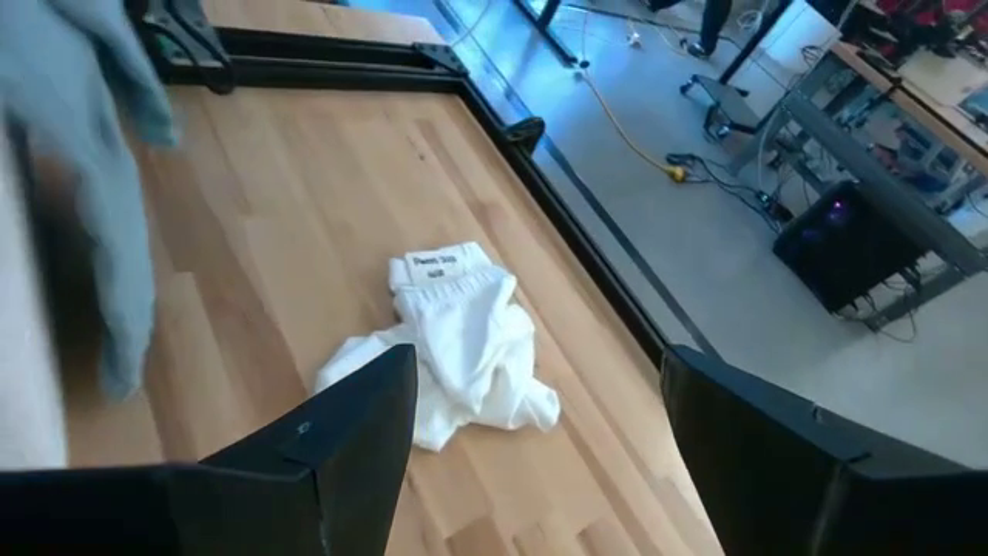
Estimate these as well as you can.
Prompt: With the white cloth at column 468, row 329 as the fixed target, is the pale blue-grey garment at column 70, row 47 moved down or up in the image?
Response: down

Prompt: Toward the pale blue-grey garment at column 70, row 47: does the white cloth at column 468, row 329 go closer to the camera or farther from the camera?
Response: closer

Prompt: In comparison with the pale blue-grey garment at column 70, row 47, is the white cloth at column 468, row 329 positioned left or right in the photo?
Response: right

